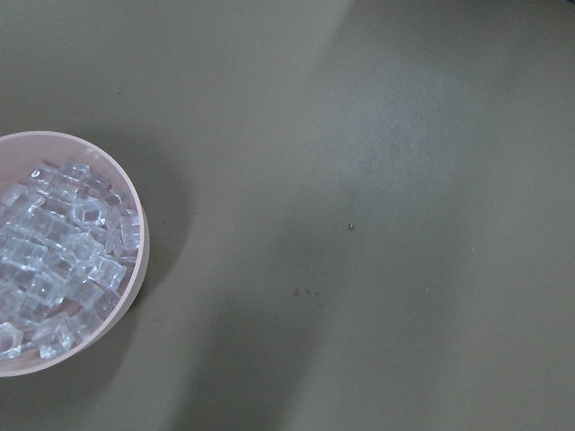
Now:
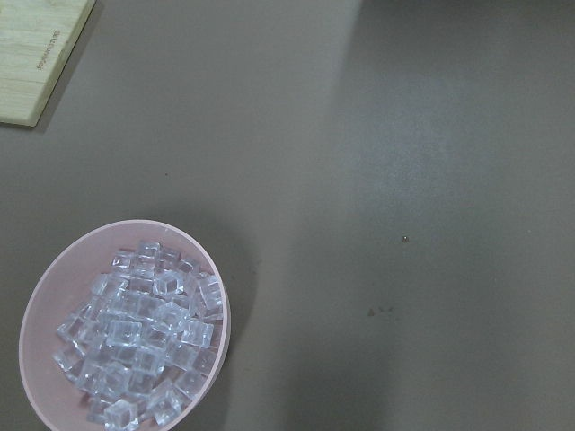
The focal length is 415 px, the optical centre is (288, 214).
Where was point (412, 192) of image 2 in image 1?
[371, 181]
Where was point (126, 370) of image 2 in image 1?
[20, 293]
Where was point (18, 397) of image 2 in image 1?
out of view
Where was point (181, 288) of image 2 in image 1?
[102, 220]
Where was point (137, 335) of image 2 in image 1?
[40, 259]
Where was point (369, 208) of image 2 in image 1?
[324, 186]
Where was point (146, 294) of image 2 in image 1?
[63, 217]
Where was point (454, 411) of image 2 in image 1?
[350, 406]
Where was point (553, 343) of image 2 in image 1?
[463, 363]
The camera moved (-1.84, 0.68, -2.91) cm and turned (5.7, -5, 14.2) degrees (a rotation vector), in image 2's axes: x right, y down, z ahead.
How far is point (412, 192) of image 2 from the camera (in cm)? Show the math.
In image 1: (371, 181)
Lens distortion: small
With the camera's turn undone = (371, 181) rotated by (-5.7, 5, -14.2) degrees = (403, 198)
Shift in x = 403 - 412 = -9 px, too small to triangulate
Estimated depth: about 46.8 cm
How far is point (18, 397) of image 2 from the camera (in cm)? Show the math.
In image 1: out of view, so can't triangulate
Estimated depth: about 46.5 cm
